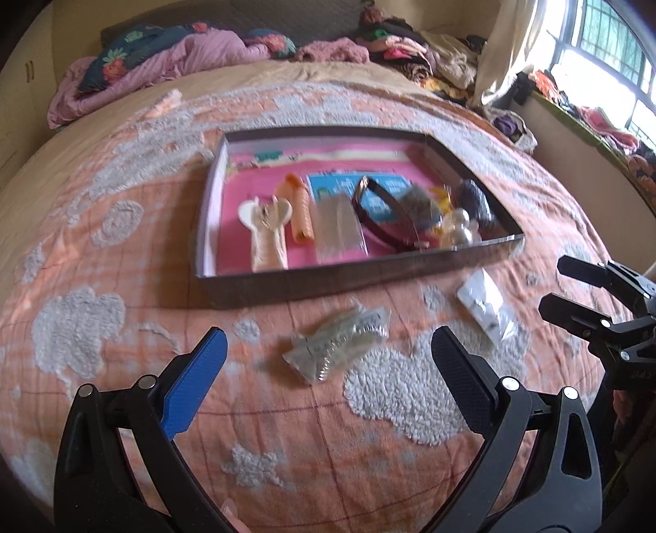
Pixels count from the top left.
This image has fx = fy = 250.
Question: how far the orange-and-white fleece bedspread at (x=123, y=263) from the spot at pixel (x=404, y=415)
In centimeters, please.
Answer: 26.5 cm

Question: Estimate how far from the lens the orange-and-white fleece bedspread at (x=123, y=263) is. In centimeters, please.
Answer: 18.1 cm

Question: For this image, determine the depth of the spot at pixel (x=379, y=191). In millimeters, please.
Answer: 237 mm

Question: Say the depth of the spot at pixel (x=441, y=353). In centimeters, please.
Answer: 9.5 cm

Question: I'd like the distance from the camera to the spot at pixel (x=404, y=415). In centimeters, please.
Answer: 13.8 cm

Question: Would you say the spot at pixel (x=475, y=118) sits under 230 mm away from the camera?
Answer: nope

